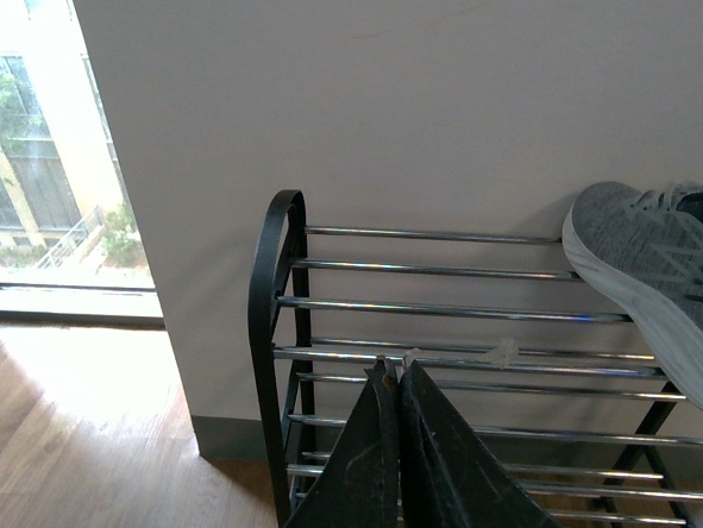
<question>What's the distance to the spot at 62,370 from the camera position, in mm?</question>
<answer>1028 mm</answer>
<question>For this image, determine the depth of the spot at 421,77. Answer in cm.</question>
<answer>42 cm</answer>
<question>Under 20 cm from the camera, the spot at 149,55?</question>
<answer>no</answer>
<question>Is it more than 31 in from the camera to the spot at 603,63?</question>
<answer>no</answer>
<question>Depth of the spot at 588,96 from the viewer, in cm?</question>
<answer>42 cm</answer>
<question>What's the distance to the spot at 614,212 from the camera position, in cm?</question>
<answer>40 cm</answer>
